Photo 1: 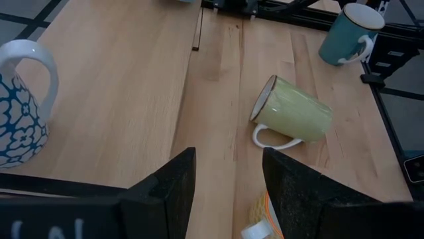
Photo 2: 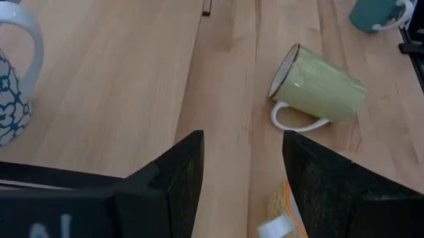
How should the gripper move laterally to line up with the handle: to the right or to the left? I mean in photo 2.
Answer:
Right.
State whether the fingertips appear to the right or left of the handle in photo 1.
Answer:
Right.
